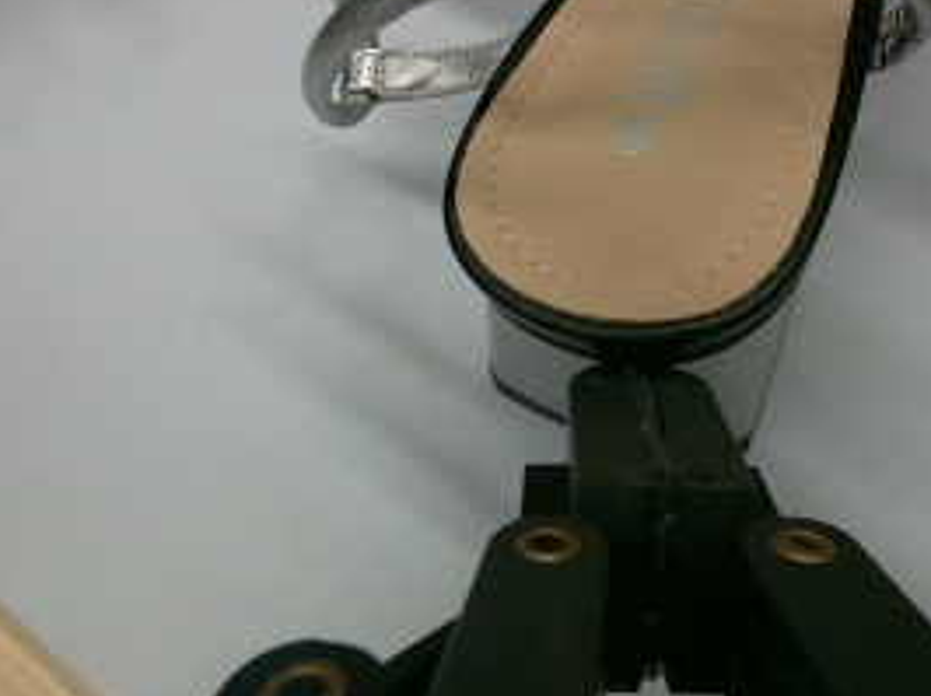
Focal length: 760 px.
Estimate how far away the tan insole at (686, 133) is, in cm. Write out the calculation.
Physical size ≈ 4.9 cm
Edge pixels: (502, 87), (818, 166)
Apparent size = √((818 - 502)² + (166 - 87)²) = 326 px
Distance = focal length · physical size / apparent size = 760 · 4.9 / 326 = 11.4 cm
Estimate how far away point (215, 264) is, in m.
0.164
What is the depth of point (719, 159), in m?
0.112
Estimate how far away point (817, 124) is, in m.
0.113
